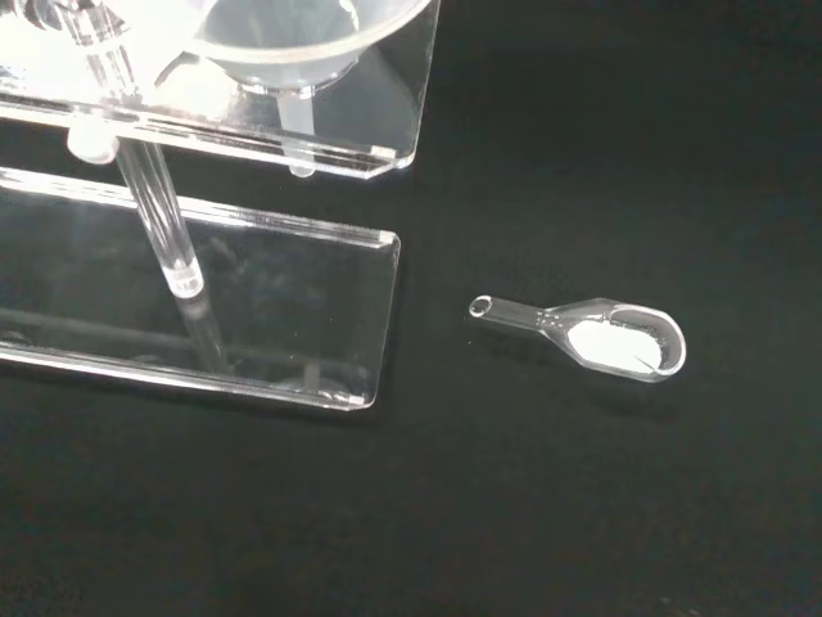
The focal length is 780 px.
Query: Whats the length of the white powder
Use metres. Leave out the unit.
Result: 0.047
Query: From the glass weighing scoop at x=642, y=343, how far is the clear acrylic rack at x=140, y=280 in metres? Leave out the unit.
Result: 0.250
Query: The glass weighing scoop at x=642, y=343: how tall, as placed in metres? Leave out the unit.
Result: 0.025
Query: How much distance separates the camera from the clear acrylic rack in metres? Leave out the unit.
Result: 0.386
